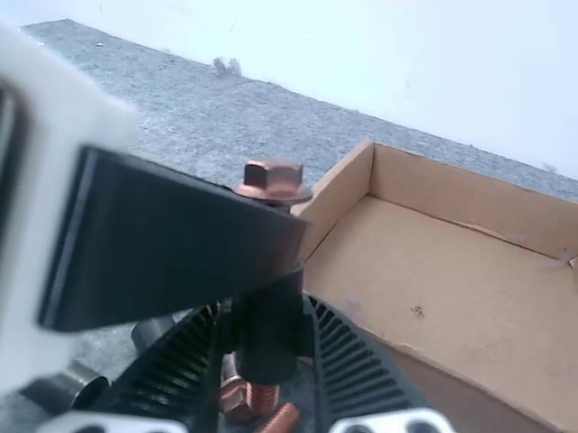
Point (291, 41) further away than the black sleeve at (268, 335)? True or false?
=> True.
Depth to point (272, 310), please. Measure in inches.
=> 4.5 in.
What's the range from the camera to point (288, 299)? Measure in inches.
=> 4.6 in.
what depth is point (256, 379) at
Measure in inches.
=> 4.8 in.
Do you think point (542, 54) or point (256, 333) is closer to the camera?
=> Point (256, 333).
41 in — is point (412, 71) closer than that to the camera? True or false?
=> True.
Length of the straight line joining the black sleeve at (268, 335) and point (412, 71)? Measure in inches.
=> 18.0 in.
